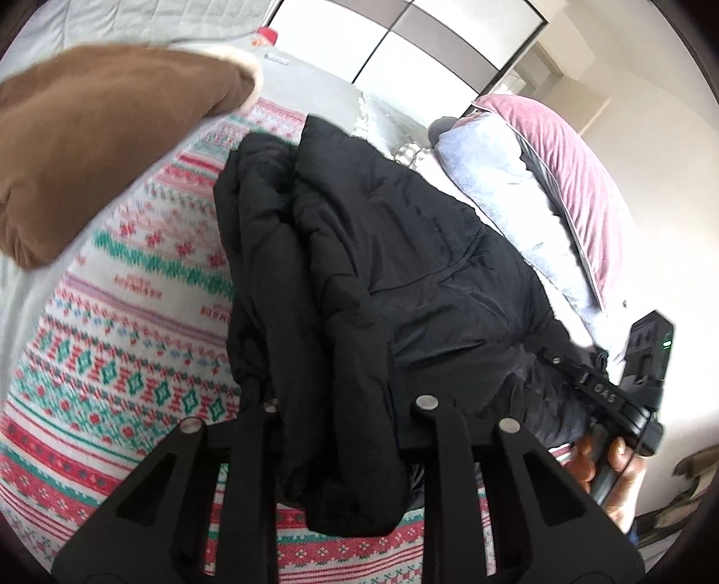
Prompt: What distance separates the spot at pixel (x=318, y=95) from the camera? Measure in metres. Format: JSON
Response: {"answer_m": 0.650}

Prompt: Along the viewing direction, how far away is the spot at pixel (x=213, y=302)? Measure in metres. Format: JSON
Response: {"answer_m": 0.180}

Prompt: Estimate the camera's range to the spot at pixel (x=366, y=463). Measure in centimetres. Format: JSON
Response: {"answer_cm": 6.3}

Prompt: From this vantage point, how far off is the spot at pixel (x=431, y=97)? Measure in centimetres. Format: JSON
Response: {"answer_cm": 163.4}

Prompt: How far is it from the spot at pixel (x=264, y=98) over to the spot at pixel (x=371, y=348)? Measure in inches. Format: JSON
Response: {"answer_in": 22.2}

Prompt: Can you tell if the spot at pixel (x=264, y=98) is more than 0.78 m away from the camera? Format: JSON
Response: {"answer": false}

